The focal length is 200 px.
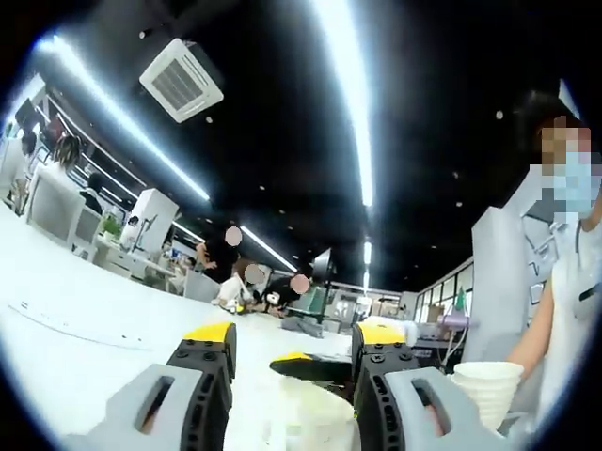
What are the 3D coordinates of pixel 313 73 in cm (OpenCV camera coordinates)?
(14.6, -150.1, 138.8)

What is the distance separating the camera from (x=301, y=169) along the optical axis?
8.913ft

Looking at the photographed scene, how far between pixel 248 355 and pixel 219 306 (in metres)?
0.85

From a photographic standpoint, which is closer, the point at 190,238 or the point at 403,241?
the point at 403,241

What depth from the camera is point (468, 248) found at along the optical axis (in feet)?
10.25

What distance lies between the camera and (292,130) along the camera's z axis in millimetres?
2109

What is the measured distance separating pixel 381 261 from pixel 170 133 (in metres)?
5.42

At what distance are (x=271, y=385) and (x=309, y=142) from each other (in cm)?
240.8

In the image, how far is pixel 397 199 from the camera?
8.893ft

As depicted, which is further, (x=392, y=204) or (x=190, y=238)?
(x=190, y=238)

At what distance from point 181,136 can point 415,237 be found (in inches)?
179.26

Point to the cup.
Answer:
(306,409)

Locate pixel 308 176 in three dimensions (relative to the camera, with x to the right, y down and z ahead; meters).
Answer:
(0.161, -0.870, 2.814)

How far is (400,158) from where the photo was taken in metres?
2.03

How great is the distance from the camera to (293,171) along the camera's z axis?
2.81 m

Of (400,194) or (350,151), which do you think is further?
(400,194)

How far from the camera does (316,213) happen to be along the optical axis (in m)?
3.69

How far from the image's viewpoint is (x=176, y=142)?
2592mm
